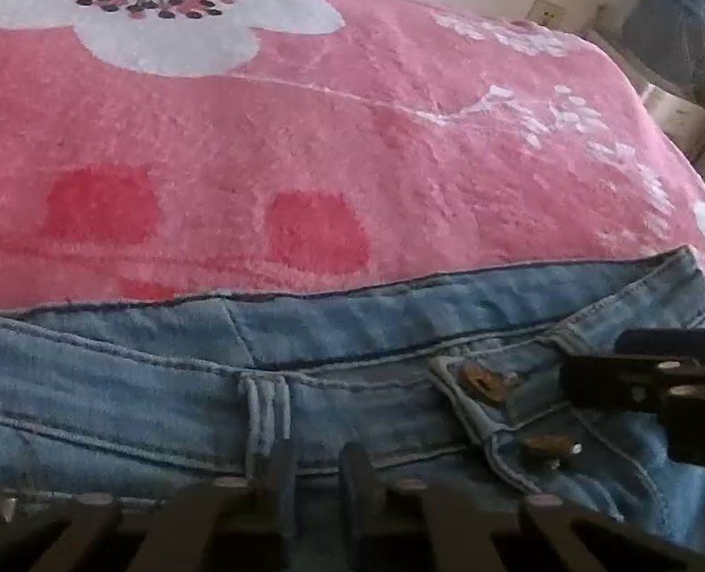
Q: What's the z-distance of the surface at [245, 364] from the camera? No need to be exact. Answer in a sentence.
A: The surface at [245, 364] sits 17cm from the camera.
Q: farther from camera: the surface at [69, 371] than the surface at [160, 313]? (Y/N)
A: N
Q: Compute the depth of the surface at [648, 159] in camera coordinates. No need to be exact. Answer in a sentence.
A: Seen from the camera, the surface at [648, 159] lies at a depth of 41cm.
Q: From where this photo was taken, how far away is the surface at [228, 14]? No need to be exact. Answer in a sentence.
A: The camera is separated from the surface at [228, 14] by 36cm.
Q: Which has more distance from the camera: the surface at [135, 571] or the surface at [56, 253]? Answer in a sentence.
A: Of the two, the surface at [56, 253] and the surface at [135, 571], the farther is the surface at [56, 253].
Q: Say how far the surface at [135, 571] is from the surface at [160, 313]. No need to be exact. Answer in a sentence.
A: The distance of the surface at [135, 571] from the surface at [160, 313] is about 12cm.
